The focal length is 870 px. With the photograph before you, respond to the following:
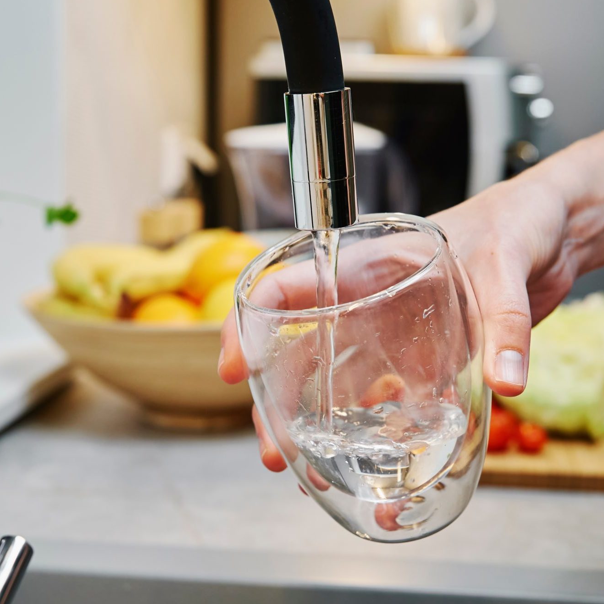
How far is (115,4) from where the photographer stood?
1498 mm

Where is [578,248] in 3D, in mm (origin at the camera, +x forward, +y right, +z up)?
(565, 177, 34)

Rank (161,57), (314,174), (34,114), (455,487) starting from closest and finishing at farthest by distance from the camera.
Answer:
(314,174)
(455,487)
(34,114)
(161,57)

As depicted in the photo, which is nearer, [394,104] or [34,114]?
[34,114]

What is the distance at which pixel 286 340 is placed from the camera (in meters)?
0.33

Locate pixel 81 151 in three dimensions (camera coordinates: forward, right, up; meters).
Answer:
(1.29, -0.33, 0.23)

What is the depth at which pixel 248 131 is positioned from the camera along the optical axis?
266 centimetres

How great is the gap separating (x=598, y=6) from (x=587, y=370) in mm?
2459

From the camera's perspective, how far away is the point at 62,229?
1.17 m

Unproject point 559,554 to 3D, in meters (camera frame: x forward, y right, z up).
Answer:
(0.60, 0.18, -0.17)

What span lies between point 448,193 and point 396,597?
7.31 ft

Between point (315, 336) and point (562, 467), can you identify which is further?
point (562, 467)

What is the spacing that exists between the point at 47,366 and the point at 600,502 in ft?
2.02

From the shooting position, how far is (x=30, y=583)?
514 mm

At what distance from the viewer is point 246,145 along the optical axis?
101 inches

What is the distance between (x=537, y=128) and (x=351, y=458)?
2.66 meters

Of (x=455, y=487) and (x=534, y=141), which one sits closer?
(x=455, y=487)

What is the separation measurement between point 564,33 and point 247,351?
9.49 ft

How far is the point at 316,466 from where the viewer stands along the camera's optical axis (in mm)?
353

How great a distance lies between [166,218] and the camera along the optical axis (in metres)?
1.90

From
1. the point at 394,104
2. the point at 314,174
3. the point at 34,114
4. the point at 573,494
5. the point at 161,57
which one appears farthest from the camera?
the point at 394,104

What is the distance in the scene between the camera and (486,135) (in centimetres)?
257

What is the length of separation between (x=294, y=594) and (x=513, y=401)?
399mm
